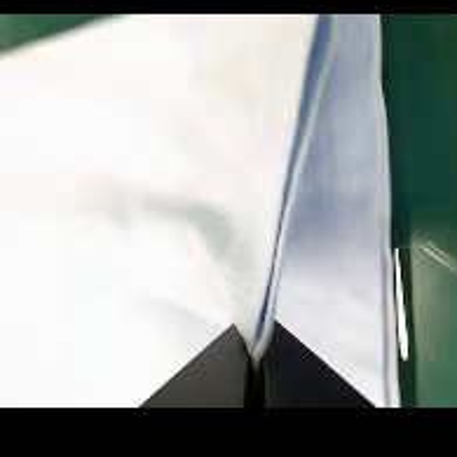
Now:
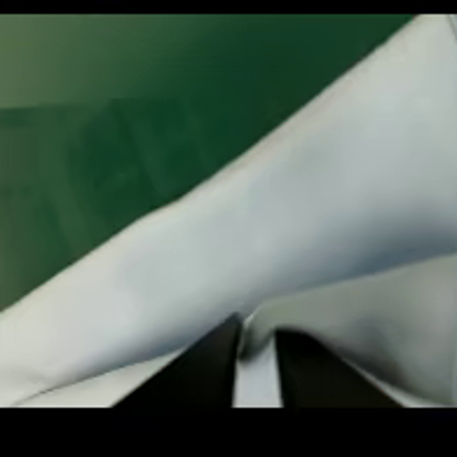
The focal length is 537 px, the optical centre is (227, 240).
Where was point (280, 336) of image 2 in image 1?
on the gripper
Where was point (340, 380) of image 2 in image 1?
on the gripper
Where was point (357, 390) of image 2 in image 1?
on the gripper
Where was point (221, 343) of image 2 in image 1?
on the gripper
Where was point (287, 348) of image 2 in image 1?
on the gripper
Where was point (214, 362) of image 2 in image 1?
on the gripper
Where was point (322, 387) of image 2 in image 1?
on the gripper
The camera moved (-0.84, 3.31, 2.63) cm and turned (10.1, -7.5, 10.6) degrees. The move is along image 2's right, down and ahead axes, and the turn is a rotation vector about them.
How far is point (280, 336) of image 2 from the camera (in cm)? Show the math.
In image 1: it moves with the camera, so can't triangulate
Estimated depth ≈ 14.4 cm
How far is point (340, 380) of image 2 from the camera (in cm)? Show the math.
In image 1: it moves with the camera, so can't triangulate
Estimated depth ≈ 11.5 cm
